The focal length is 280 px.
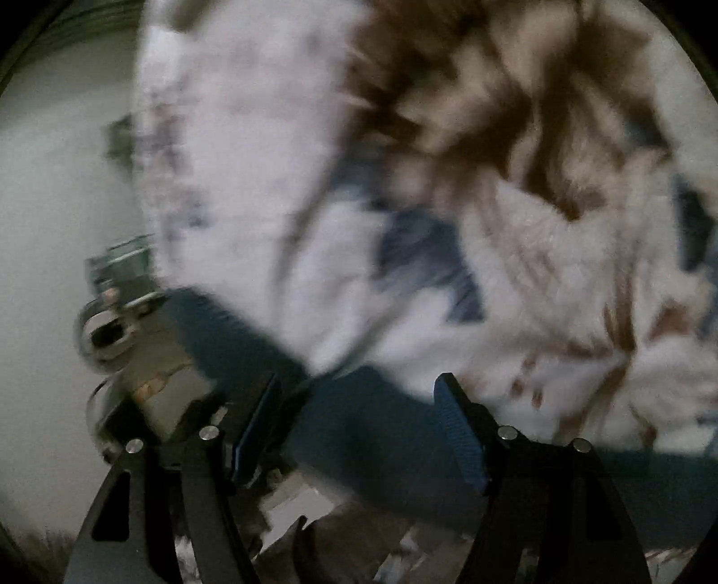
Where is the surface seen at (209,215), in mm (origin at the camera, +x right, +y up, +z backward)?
(-140, 82, -220)

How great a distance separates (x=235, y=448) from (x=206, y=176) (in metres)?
0.23

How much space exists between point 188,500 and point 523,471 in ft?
0.29

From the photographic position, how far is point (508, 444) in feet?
0.22

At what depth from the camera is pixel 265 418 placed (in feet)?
0.31

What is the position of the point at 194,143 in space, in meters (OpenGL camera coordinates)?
(-0.160, 0.156, -0.199)

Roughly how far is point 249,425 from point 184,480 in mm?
32

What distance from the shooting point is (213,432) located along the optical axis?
0.239 ft

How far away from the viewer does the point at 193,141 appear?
0.656 feet

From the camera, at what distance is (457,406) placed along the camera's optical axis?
0.304 feet

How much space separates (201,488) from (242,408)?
0.133 feet

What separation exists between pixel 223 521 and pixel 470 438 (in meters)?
0.08

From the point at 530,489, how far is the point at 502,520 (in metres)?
0.01

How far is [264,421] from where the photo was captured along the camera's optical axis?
0.308ft

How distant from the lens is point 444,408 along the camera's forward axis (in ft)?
0.35

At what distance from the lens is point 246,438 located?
75 mm

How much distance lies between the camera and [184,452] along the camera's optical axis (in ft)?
0.21

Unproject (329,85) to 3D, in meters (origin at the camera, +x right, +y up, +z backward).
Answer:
(-0.015, 0.105, -0.101)
